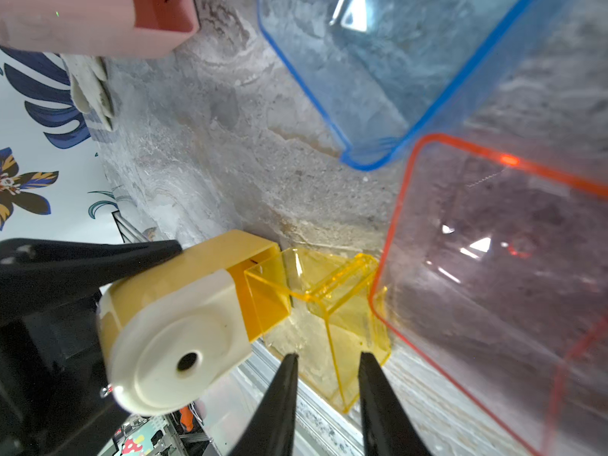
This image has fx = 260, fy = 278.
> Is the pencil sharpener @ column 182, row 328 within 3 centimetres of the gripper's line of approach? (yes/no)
no
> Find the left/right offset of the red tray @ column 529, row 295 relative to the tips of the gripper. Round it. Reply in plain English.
Seen from the wrist camera, the red tray @ column 529, row 295 is offset from the fingertips by 6 centimetres to the right.
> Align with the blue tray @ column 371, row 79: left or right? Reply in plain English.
To center on the blue tray @ column 371, row 79, the arm must translate right.
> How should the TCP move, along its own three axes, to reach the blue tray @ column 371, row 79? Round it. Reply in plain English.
The TCP reaches the blue tray @ column 371, row 79 after a tool-frame translation of 1 centimetre to the right, 9 centimetres up and 3 centimetres forward.
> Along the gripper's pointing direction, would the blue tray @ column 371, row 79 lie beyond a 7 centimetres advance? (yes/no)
no
